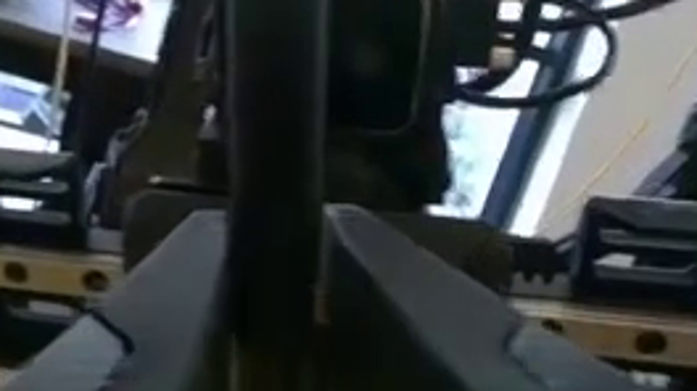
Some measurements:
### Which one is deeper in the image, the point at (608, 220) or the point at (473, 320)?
The point at (608, 220).

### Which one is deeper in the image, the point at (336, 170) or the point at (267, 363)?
The point at (336, 170).

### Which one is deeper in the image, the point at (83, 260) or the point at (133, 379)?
The point at (83, 260).

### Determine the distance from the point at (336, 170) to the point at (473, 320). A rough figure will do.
132 millimeters.

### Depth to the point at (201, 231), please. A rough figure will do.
95 millimeters.

